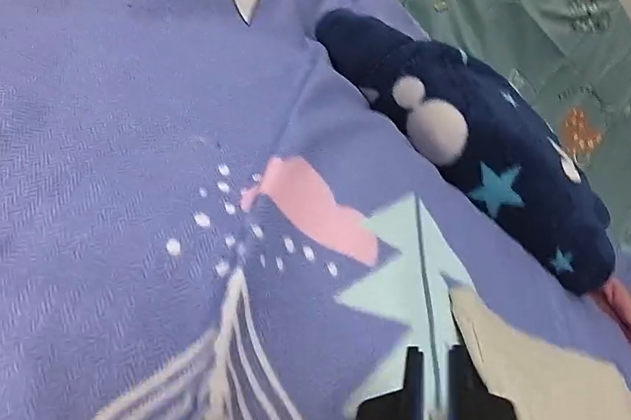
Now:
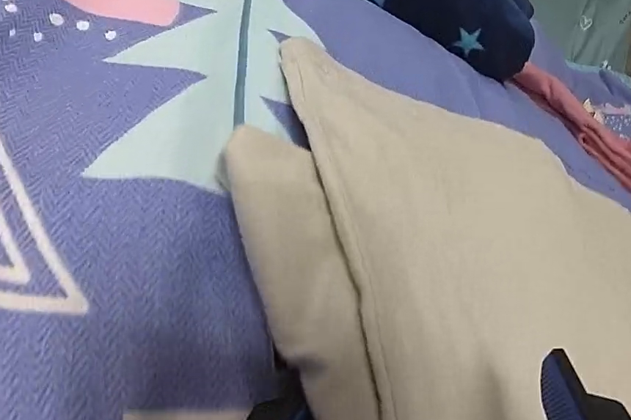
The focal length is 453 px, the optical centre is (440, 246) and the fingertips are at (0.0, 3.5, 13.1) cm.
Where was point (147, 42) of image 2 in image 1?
[361, 284]
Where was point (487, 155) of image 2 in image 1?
[577, 386]
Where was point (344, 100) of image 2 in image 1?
[501, 357]
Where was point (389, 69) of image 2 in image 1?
[513, 304]
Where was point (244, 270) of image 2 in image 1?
out of view
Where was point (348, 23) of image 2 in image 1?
[484, 256]
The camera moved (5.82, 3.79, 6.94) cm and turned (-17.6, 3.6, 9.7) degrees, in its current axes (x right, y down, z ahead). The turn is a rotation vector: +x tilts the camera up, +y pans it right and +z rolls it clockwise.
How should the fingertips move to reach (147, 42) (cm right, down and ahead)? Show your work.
Same point in image 1: (361, 284)
Lens distortion: too large to triangulate
Depth ≈ 12.8 cm
Right of the camera ≈ -10.8 cm
Down from the camera ≈ -7.5 cm
Offset = (right, down, depth) - fingertips = (-10.8, -7.5, 12.8) - (0.0, 3.5, 13.1) = (-10.8, -11.0, -0.3) cm
If I closed now, would that point be between the fingertips? no
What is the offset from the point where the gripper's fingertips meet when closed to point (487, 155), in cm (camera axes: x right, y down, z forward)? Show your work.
Same point in image 1: (577, 386)
Lens distortion: too large to triangulate
Depth ≈ 23.5 cm
Right of the camera = (x - centre x) · depth / focal length = (487 - 440) · 23.5 / 453 = 2.4 cm
Down from the camera = (y - centre y) · depth / focal length = (155 - 246) · 23.5 / 453 = -4.7 cm
Offset = (right, down, depth) - fingertips = (2.4, -4.7, 23.5) - (0.0, 3.5, 13.1) = (2.4, -8.2, 10.4) cm
If I closed now, would that point be between the fingertips? no
